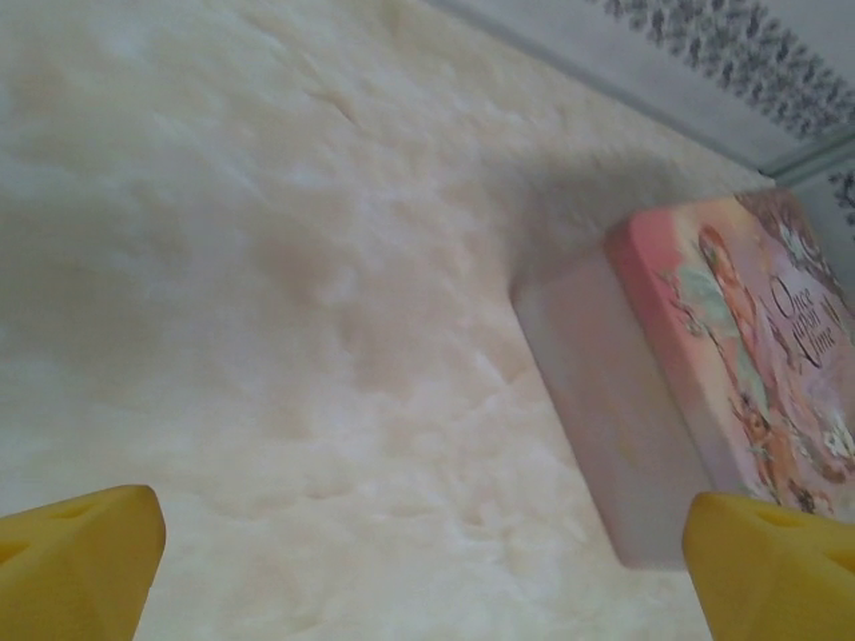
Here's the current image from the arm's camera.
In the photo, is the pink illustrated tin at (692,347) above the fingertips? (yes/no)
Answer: Yes.
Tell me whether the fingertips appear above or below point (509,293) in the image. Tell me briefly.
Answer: The fingertips appear below point (509,293) in the image.
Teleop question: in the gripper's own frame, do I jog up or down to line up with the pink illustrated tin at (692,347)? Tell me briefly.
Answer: Go down.
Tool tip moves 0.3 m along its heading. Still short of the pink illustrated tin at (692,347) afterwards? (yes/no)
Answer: no
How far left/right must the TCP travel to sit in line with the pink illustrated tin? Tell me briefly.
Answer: About 0.119 m right, I think.
